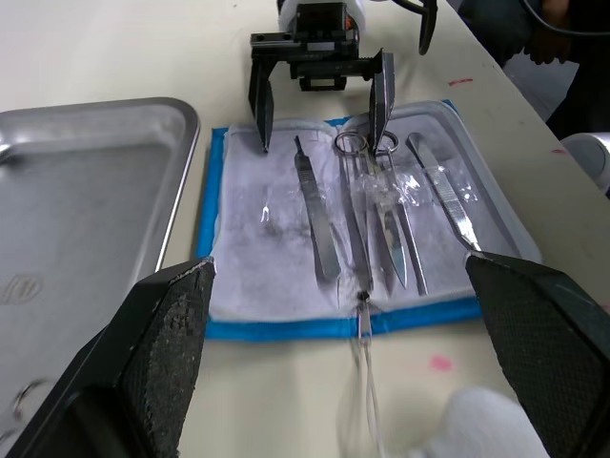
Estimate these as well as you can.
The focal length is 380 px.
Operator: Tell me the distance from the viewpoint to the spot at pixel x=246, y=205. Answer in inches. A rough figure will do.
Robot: 9 inches
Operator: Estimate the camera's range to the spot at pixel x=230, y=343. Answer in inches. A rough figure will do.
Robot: 7 inches
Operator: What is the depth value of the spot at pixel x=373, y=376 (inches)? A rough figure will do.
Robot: 7 inches
